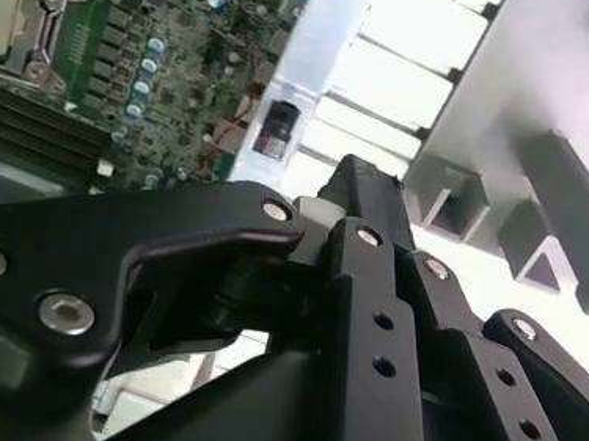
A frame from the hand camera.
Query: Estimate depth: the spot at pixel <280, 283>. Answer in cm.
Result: 11.4 centimeters
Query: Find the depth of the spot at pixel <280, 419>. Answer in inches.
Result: 3.1 inches
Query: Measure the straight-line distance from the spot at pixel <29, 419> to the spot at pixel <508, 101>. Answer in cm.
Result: 33.3 centimeters
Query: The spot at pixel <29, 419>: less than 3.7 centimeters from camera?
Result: no
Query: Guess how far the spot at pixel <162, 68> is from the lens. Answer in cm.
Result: 34.5 centimeters
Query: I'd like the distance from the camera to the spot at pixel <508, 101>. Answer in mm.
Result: 353 millimeters
